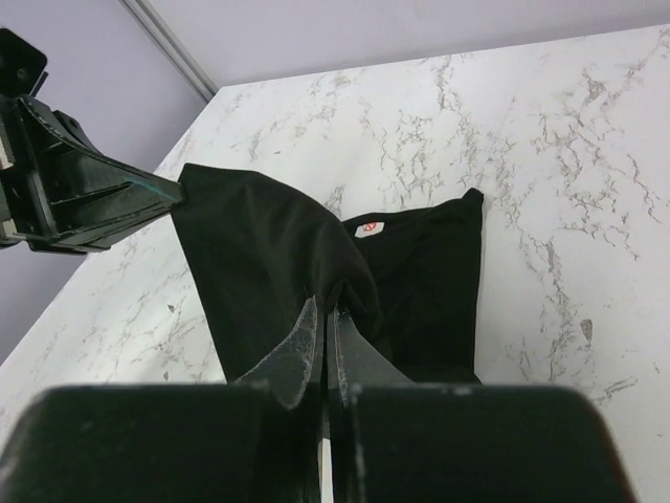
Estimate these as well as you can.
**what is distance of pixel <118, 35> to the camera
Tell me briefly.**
Approximately 701 millimeters.

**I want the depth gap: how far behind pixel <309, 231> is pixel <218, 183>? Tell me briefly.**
Something like 73 millimeters.

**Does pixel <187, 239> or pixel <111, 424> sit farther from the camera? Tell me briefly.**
Looks like pixel <187, 239>.

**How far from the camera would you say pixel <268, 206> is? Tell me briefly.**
Close to 218 millimeters.

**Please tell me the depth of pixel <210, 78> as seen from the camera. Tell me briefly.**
810 millimeters or so.

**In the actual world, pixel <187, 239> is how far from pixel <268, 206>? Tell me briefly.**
Roughly 77 millimeters.

